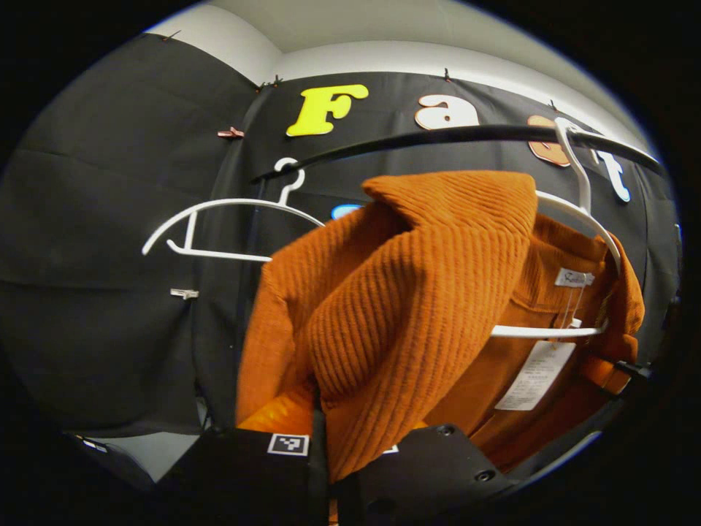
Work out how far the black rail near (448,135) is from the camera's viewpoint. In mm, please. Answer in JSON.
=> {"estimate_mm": 162}
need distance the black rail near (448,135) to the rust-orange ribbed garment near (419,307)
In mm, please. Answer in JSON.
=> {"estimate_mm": 181}
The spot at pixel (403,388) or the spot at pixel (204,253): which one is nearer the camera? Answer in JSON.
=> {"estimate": "spot at pixel (403,388)"}
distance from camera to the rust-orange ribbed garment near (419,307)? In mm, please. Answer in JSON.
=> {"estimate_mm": 70}
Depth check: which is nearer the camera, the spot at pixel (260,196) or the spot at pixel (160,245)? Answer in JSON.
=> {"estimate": "spot at pixel (260,196)"}
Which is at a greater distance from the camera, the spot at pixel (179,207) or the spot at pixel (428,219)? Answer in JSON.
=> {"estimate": "spot at pixel (179,207)"}
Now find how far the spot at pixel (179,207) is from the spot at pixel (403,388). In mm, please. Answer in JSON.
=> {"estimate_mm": 810}
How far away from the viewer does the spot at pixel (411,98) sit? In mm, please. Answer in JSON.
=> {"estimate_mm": 599}
